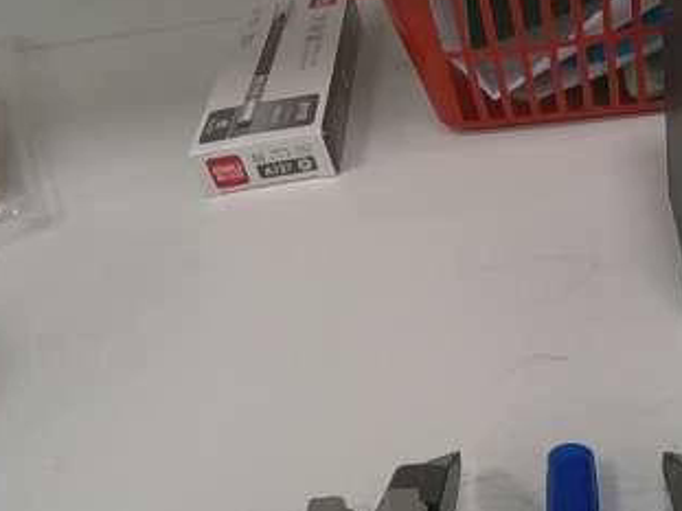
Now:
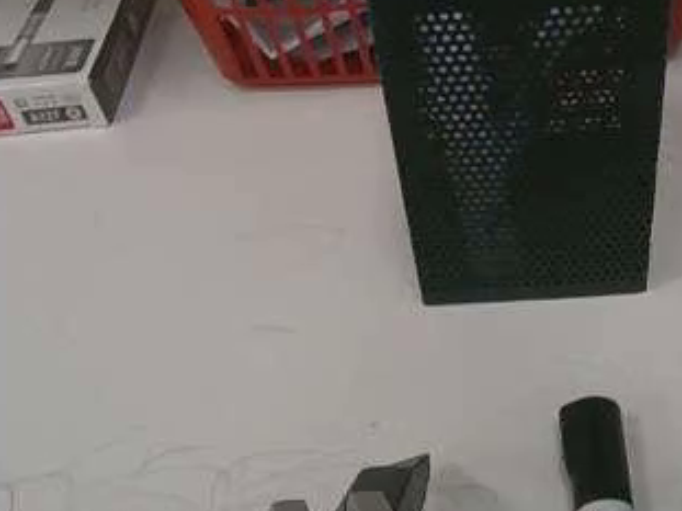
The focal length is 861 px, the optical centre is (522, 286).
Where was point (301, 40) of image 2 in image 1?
[526, 78]
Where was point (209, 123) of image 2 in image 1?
[434, 167]
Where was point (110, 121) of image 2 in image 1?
[338, 171]
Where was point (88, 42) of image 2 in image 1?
[314, 97]
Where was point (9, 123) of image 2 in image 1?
[245, 178]
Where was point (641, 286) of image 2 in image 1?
out of view
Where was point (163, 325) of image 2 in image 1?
[431, 359]
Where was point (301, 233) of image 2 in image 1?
[551, 264]
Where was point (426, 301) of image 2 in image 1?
out of view
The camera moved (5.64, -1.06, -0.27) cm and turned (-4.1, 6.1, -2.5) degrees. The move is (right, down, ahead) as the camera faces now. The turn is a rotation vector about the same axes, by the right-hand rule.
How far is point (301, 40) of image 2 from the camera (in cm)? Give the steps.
Same point in image 1: (526, 78)
Lens distortion: small
Without the rotation = (526, 78) rotated by (4.1, -6.1, 2.5) degrees = (444, 9)
Shift in x = 444 − 301 = 143 px
Pixels from centre = 444 − 522 = -78 px
Depth = (focal length × move right − pixels from centre × move ahead) / shift = (861 × 5.64 − (-78) × (-0.27)) / 143 = (4856.04 − 21.06) / 143 = 4834.98 / 143 = 33.8 cm
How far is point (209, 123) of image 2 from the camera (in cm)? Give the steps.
Same point in image 1: (434, 167)
Lens distortion: small
Without the rotation = (434, 167) rotated by (4.1, -6.1, 2.5) degrees = (345, 95)
Shift in x = 345 − 209 = 136 px
Pixels from centre = 345 − 522 = -177 px
Depth = (focal length × move right − pixels from centre × move ahead) / shift = (861 × 5.64 − (-177) × (-0.27)) / 136 = (4856.04 − 47.79) / 136 = 4808.25 / 136 = 35.4 cm
